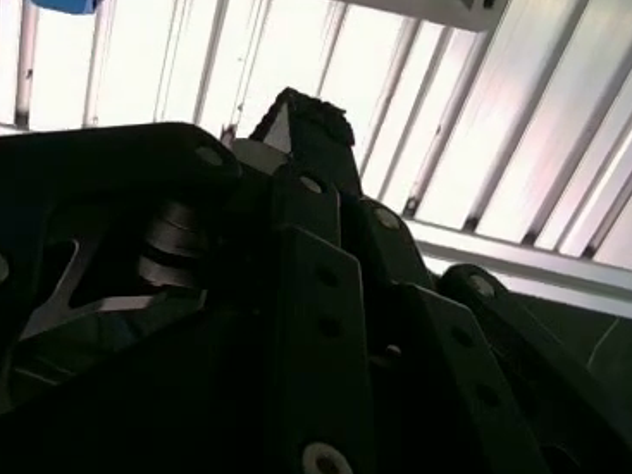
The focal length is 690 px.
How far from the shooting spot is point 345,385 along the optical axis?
3.16 inches

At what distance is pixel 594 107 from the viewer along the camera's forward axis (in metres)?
0.390

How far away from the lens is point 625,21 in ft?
1.184

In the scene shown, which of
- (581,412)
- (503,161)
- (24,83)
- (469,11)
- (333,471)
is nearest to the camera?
(333,471)

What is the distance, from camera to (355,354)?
86 mm

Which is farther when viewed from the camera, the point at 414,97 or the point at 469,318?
the point at 414,97

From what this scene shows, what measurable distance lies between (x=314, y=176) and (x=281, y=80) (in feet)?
0.840

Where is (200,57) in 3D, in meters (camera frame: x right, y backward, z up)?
(-0.063, -0.365, 0.098)

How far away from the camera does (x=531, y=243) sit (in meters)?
0.448

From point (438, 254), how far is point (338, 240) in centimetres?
34.1

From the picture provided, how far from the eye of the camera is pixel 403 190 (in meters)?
0.421

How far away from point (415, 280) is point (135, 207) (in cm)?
5.0

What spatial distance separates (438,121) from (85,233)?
0.321 meters

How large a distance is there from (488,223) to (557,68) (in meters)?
0.106

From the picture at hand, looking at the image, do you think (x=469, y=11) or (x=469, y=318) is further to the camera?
(x=469, y=11)

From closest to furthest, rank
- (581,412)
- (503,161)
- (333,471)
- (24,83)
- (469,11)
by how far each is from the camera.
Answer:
(333,471) < (581,412) < (469,11) < (24,83) < (503,161)

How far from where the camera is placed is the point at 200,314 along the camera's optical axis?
0.298 feet

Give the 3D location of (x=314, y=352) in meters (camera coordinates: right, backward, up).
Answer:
(0.000, -0.082, -0.013)

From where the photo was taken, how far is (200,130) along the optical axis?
0.118 metres

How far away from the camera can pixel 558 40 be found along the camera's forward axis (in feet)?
1.201

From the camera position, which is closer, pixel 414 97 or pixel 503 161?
pixel 414 97

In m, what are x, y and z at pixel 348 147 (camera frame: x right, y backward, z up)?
(0.008, -0.161, 0.021)
